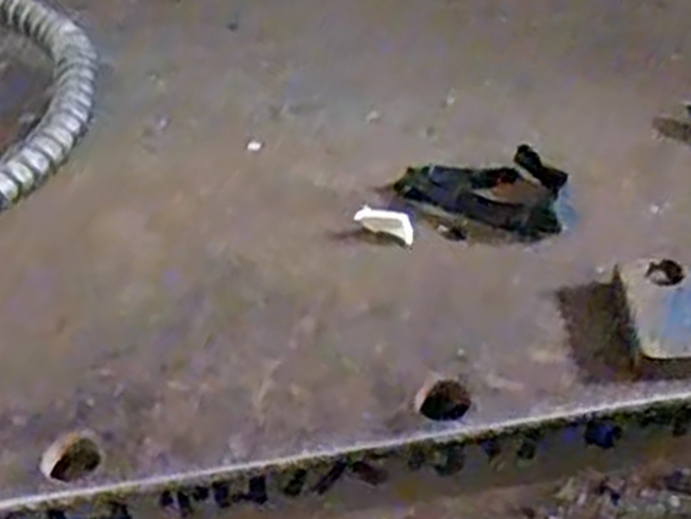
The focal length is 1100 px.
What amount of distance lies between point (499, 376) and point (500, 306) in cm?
4.6

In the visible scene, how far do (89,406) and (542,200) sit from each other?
23.1 cm

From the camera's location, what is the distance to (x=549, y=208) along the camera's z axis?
528 millimetres

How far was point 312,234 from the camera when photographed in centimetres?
53.6

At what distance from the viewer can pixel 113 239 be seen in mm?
548

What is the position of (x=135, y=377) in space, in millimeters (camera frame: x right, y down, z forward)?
(-88, 50, 472)

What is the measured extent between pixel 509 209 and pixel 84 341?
20.6 centimetres

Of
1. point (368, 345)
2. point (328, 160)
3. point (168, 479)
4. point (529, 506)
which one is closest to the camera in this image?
point (168, 479)

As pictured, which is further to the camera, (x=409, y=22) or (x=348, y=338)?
(x=409, y=22)

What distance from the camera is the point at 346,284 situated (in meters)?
0.508

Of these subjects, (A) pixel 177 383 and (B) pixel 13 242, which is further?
(B) pixel 13 242

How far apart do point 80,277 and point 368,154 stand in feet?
0.527

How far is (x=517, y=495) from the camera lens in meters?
0.527

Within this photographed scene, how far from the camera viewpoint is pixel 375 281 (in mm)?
508

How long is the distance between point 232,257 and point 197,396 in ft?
0.297

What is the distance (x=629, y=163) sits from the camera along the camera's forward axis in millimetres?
560

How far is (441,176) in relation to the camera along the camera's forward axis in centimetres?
55.0

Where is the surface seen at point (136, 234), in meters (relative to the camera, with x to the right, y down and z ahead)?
(-0.101, -0.012, 0.548)

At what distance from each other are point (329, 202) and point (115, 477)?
0.602 feet

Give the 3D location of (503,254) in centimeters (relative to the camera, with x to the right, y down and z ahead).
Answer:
(7.4, -0.2, 51.5)

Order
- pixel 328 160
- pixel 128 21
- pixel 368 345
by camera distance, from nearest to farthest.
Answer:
1. pixel 368 345
2. pixel 328 160
3. pixel 128 21

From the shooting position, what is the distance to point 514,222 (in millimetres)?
525
